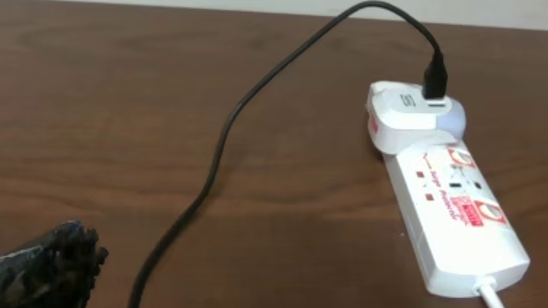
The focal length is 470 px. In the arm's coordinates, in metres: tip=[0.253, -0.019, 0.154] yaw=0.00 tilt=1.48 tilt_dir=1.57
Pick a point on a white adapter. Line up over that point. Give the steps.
White adapter: at (407, 109)
Going straight down, the gripper lands: below the picture
Gap right in the picture: about 0.070 m
Gap up in the picture: about 0.229 m
Picture right, in the arm's axes = (cos(yaw), sin(yaw)) = (cos(0.00), sin(0.00)) = (1.000, 0.000)
Picture up, in the arm's axes = (-sin(yaw), cos(yaw)) = (0.000, 1.000)
Move = gap right * picture right + gap up * picture up = 0.070 * (1.000, 0.000) + 0.229 * (0.000, 1.000) = (0.070, 0.229) m
Goal = tip + move = (0.253, -0.019) + (0.070, 0.229) = (0.323, 0.210) m
Distance to move = sqrt(0.070^2 + 0.229^2) = 0.239 m
Already lined up (within 0.02 m)? 0.239 >= 0.02, so no
